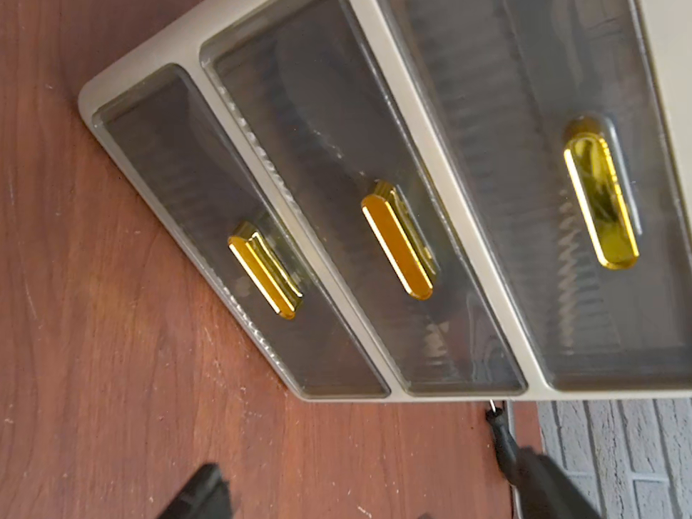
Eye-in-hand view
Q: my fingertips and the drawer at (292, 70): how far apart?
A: About 0.128 m.
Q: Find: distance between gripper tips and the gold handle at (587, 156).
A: About 0.104 m.
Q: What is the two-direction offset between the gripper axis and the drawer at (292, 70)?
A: Left: 0.032 m, then up: 0.048 m.
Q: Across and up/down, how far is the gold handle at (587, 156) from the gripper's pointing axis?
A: Right: 0.064 m, then up: 0.032 m.
